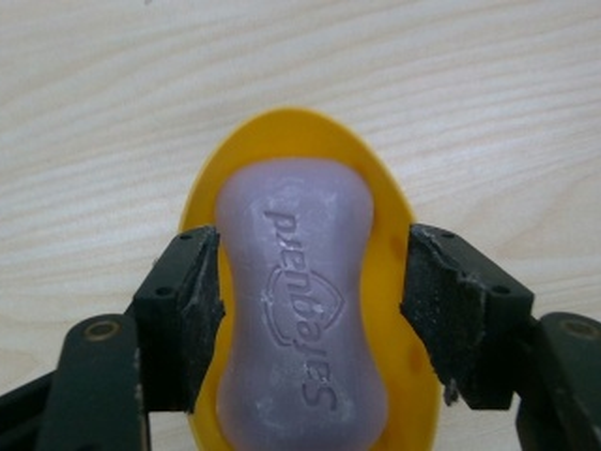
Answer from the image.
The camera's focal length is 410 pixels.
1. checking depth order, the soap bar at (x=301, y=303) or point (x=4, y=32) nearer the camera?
soap bar at (x=301, y=303)
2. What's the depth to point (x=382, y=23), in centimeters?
19.3
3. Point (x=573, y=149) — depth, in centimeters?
18.9
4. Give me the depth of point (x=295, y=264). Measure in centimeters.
9.4
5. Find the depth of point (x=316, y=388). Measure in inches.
4.4
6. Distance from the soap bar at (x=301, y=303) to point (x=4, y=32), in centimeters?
19.6
